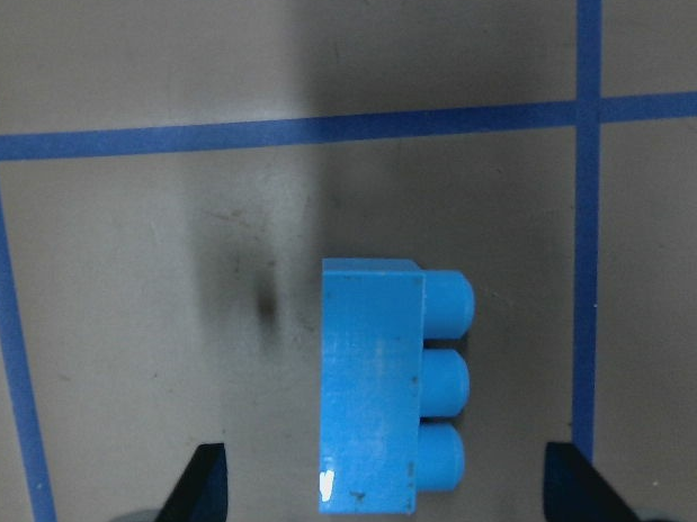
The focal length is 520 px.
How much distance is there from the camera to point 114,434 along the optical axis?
0.223m

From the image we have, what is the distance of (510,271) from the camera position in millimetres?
218

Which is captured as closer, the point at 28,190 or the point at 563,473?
the point at 563,473

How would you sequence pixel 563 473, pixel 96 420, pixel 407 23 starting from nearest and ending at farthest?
1. pixel 563 473
2. pixel 407 23
3. pixel 96 420

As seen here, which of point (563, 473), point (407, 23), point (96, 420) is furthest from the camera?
point (96, 420)

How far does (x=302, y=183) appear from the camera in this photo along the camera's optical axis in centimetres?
20.9

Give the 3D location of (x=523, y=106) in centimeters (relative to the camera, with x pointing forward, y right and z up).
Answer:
(20.7, 6.9, 6.1)

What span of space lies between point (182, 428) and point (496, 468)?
0.455 ft

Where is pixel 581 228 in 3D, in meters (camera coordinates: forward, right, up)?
(0.216, 0.096, 0.013)

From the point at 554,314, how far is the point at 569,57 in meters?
0.104

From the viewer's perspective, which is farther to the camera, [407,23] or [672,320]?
[672,320]

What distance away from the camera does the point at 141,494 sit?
228 mm

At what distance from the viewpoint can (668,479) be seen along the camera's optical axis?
0.779 feet

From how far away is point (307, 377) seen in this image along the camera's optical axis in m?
0.222

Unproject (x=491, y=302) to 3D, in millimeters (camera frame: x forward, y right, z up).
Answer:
(220, 60, -17)

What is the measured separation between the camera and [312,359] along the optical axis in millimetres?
221

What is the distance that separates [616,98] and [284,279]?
0.152 meters

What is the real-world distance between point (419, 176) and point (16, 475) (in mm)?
214

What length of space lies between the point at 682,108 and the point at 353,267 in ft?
0.488

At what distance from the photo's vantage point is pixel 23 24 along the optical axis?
0.643 ft

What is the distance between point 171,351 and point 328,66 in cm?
13.2

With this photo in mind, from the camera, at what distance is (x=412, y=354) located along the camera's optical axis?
19.0cm

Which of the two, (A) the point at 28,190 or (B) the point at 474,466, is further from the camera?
(B) the point at 474,466
